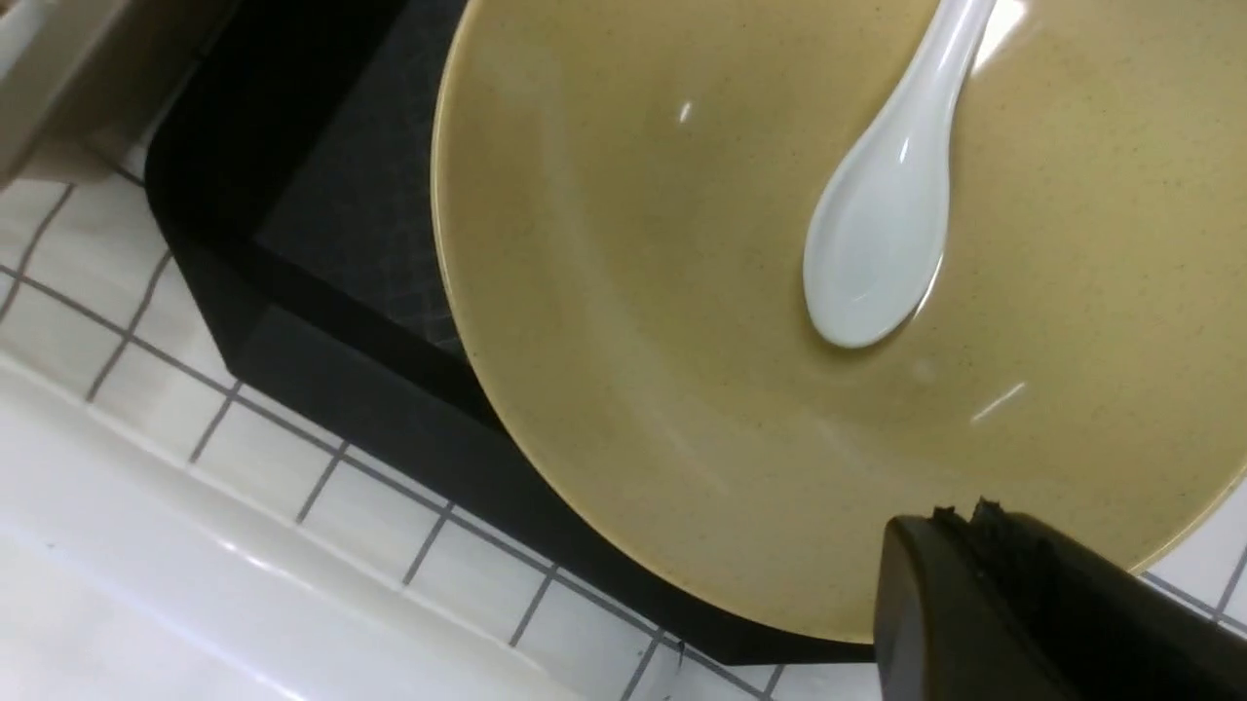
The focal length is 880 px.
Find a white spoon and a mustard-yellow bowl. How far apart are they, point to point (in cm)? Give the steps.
White spoon: at (876, 242), depth ≈ 27.3 cm
Mustard-yellow bowl: at (682, 293), depth ≈ 26.8 cm
Difference in the image plane ≈ 6.3 cm
Depth difference = 27.3 - 26.8 = 0.5 cm
Distance = √(difference in the image plane² + depth difference²) = √(6.3² + 0.5²) = 6.3 cm
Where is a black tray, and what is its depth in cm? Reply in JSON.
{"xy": [322, 195], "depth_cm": 29.4}
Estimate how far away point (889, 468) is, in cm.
25.5
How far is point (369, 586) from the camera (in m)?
0.283
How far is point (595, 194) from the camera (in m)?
0.254
